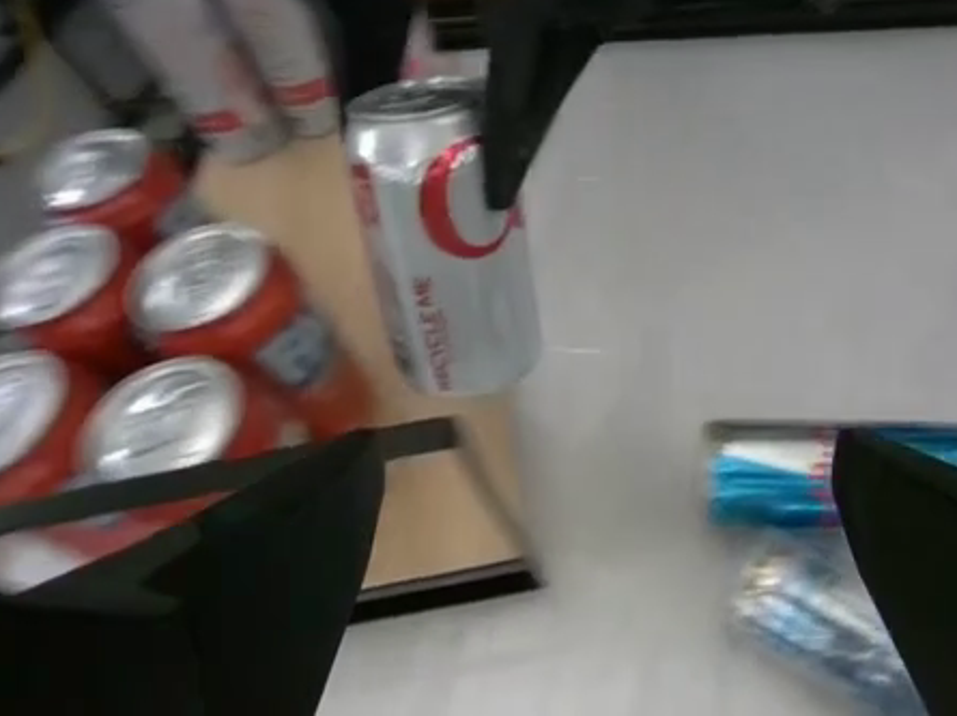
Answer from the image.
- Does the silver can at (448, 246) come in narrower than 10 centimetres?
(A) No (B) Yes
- (B)
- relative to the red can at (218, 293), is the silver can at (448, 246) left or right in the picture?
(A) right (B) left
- (A)
